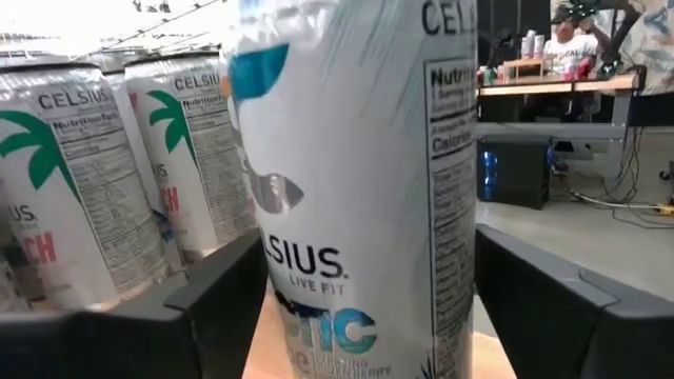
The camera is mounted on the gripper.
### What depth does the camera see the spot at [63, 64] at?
The depth is 15cm.

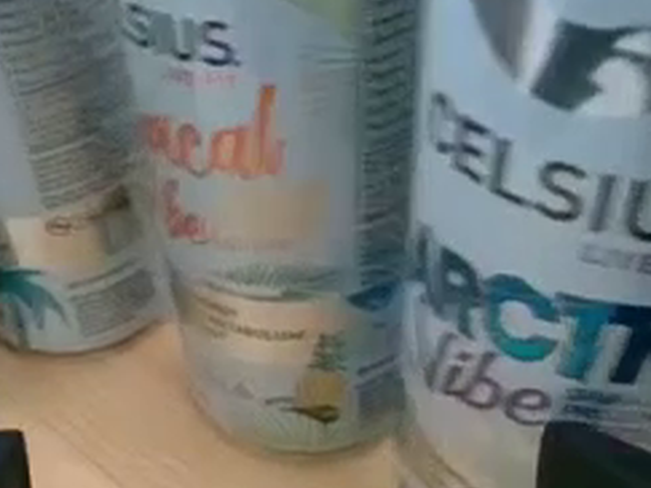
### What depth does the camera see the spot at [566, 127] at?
The depth is 9cm.

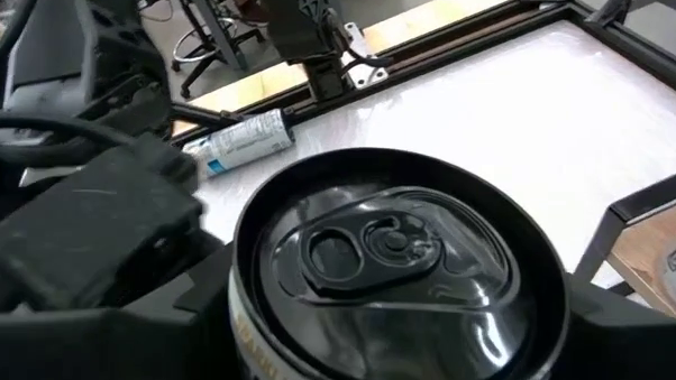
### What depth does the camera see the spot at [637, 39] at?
The depth is 47cm.

